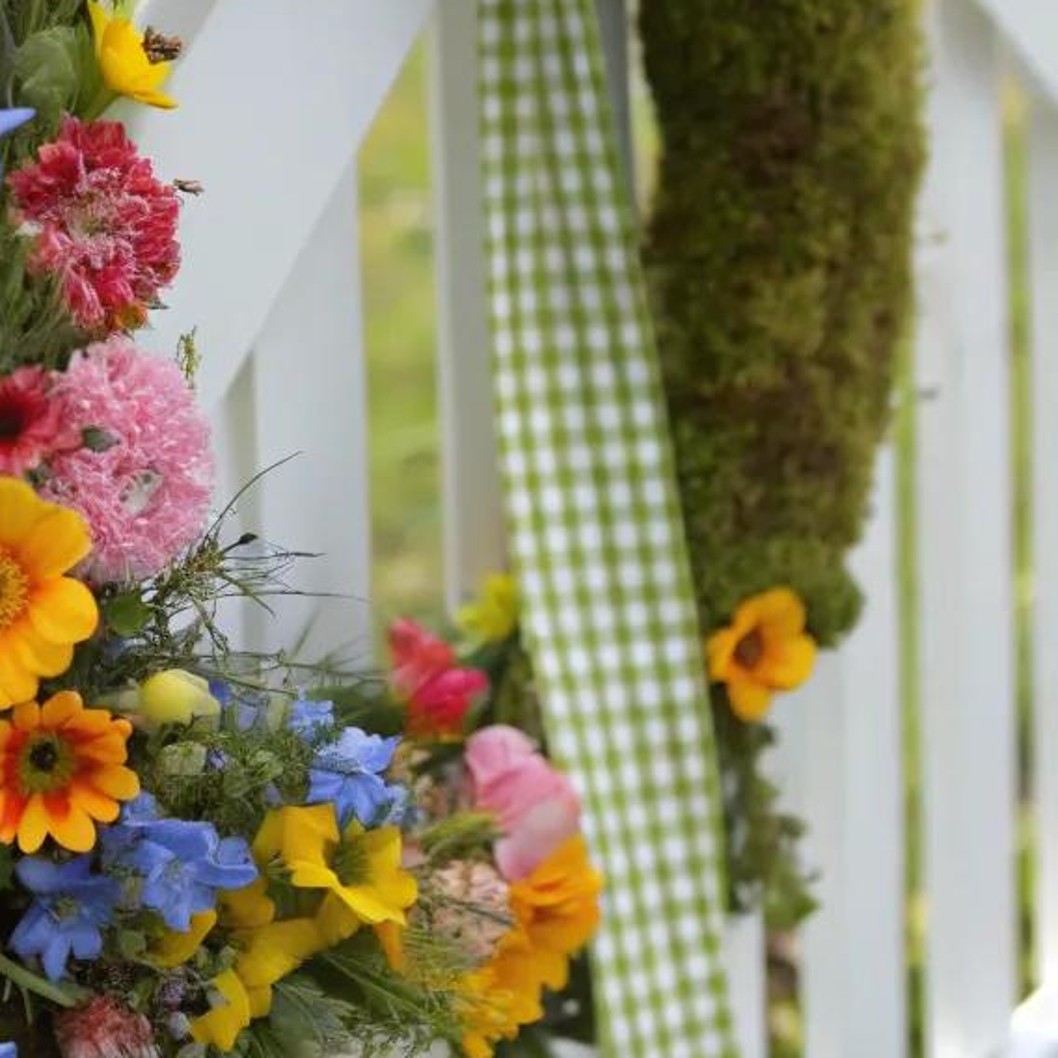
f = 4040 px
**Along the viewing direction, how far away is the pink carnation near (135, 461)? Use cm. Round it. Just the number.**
89

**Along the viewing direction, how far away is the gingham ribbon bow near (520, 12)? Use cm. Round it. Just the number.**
115

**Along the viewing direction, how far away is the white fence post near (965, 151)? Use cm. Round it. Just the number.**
147

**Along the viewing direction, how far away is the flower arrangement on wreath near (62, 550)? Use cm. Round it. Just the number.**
87

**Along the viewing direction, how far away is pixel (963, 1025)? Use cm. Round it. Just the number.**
152

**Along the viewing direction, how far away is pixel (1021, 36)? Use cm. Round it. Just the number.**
148

